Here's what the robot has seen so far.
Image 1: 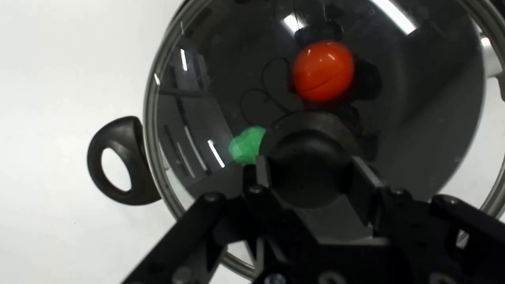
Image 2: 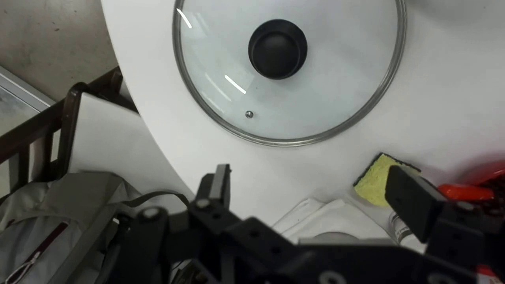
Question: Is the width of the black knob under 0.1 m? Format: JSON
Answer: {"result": true}

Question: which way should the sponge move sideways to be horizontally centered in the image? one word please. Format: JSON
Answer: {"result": "left"}

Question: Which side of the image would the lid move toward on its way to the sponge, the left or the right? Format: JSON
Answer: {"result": "right"}

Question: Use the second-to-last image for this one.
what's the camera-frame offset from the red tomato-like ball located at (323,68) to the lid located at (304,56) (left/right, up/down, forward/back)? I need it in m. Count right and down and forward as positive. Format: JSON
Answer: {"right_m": -0.017, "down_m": -0.013, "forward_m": 0.006}

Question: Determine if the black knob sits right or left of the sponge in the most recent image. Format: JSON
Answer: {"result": "left"}

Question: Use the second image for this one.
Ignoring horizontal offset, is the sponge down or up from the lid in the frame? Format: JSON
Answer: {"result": "down"}

